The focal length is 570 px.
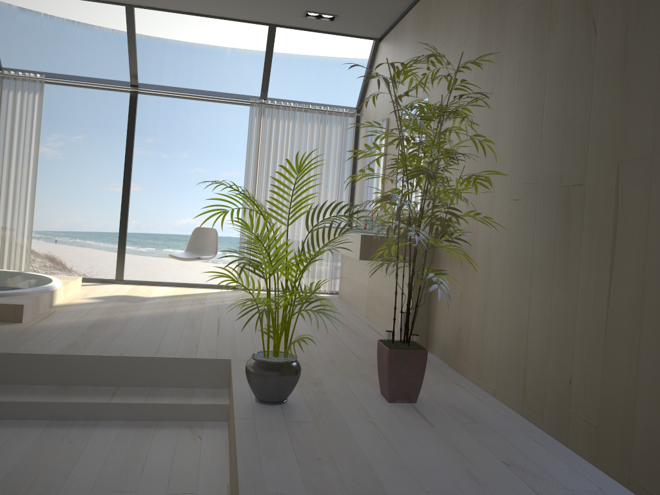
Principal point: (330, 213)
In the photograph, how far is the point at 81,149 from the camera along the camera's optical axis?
15192 millimetres

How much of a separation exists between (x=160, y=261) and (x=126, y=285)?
1035cm

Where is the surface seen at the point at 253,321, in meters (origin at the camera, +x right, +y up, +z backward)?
(-0.61, -0.86, -4.56)

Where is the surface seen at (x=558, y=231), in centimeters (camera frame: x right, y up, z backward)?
(102, -8, -254)

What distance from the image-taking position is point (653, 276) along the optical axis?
1.97 meters

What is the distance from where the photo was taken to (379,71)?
19.2 ft

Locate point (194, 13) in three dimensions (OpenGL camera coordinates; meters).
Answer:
(-1.31, 1.94, -5.54)

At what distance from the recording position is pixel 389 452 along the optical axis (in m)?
2.16

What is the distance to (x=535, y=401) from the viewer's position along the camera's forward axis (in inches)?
103

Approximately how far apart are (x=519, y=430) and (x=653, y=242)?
41.2 inches

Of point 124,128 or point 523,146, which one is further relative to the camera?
point 124,128

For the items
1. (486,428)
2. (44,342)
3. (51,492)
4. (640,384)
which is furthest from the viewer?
(44,342)

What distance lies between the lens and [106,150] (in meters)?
15.5

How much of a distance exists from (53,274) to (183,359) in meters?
13.3

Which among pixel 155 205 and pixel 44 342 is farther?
pixel 155 205

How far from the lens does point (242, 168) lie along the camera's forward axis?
16.4 m

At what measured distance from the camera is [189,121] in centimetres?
1617

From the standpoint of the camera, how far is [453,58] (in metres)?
3.90

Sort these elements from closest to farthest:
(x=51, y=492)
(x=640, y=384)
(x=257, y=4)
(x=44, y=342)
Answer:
(x=640, y=384) < (x=51, y=492) < (x=44, y=342) < (x=257, y=4)

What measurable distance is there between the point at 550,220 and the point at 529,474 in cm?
109

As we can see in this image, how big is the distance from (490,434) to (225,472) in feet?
3.77

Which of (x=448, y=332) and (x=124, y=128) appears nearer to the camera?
(x=448, y=332)

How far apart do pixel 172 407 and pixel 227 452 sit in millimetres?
497
